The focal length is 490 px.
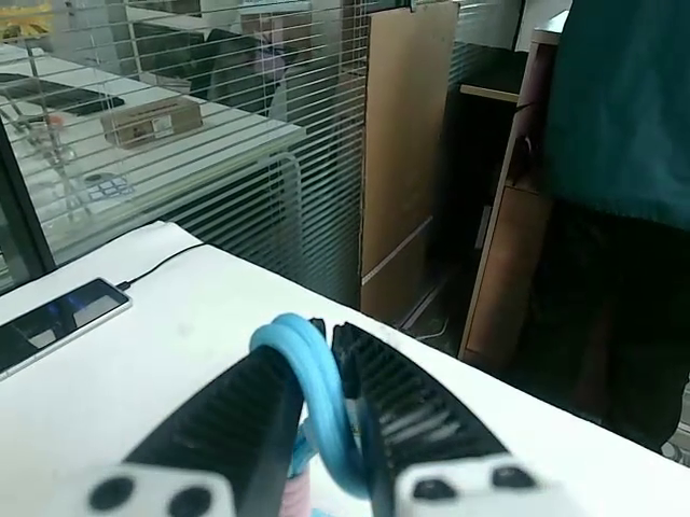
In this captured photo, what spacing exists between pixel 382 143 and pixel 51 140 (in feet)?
2.545

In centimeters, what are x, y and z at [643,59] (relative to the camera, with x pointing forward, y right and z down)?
(73.8, 45.8, -28.9)

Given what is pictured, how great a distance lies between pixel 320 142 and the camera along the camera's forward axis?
3.498ft

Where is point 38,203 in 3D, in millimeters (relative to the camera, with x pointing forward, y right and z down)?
(641, -392, -63)

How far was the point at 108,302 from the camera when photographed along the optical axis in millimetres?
614

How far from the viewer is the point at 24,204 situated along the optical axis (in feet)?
1.959

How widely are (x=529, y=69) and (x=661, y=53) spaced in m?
0.323

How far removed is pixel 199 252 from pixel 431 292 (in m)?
1.247

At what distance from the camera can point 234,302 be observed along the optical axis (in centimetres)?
62.4

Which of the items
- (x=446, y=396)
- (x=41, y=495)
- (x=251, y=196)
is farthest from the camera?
(x=251, y=196)

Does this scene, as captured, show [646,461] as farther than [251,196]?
No

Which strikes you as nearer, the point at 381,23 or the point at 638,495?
the point at 638,495

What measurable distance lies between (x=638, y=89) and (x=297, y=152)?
23.98 inches

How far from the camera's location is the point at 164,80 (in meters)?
0.728

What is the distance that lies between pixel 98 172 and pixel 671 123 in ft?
2.793

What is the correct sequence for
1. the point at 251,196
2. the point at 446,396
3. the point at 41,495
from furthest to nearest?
the point at 251,196 → the point at 41,495 → the point at 446,396

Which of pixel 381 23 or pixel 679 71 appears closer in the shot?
pixel 679 71

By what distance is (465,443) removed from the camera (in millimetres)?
87

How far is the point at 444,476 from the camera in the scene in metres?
0.079

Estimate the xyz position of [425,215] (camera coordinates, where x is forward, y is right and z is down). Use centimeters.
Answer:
(162.3, 28.7, -11.8)

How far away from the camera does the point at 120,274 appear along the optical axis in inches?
26.16

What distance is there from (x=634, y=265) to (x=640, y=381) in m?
0.277

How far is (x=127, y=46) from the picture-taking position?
0.663 metres
